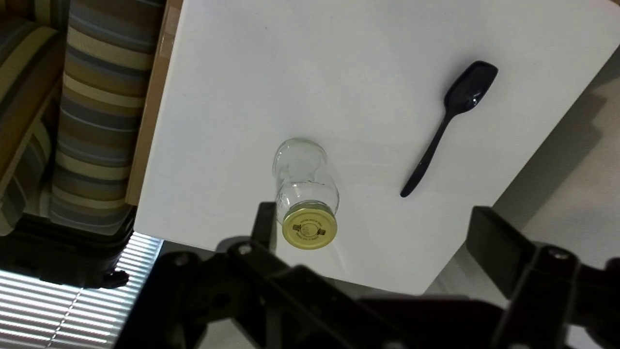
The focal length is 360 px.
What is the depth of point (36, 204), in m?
0.64
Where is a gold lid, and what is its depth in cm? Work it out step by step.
Location: (308, 224)
Edge pixels: (282, 225), (336, 225)
Apparent size = 336 − 282 = 54 px
Actual size ≈ 6.3 cm
Depth = focal length × actual size / apparent size = 360 × 6.3 / 54 = 42.0 cm
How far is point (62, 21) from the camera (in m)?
0.64
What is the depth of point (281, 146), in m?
0.54
